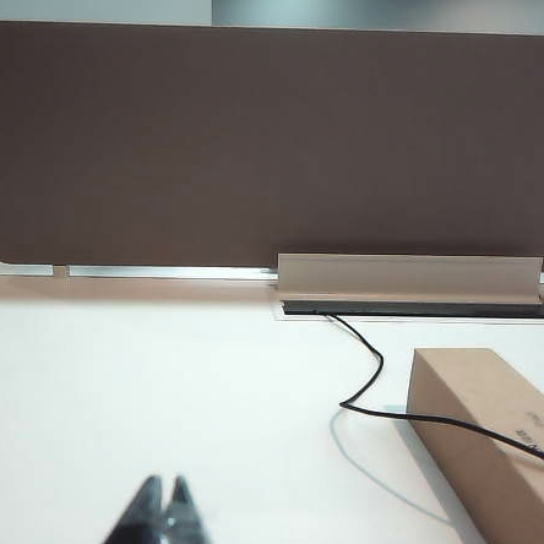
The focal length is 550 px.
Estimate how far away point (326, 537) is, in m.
0.35
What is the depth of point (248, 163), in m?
0.76
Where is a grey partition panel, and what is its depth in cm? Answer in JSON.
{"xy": [284, 145], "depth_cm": 74.9}
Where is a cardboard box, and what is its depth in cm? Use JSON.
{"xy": [505, 450], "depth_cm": 33.5}
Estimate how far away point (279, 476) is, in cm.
40.7
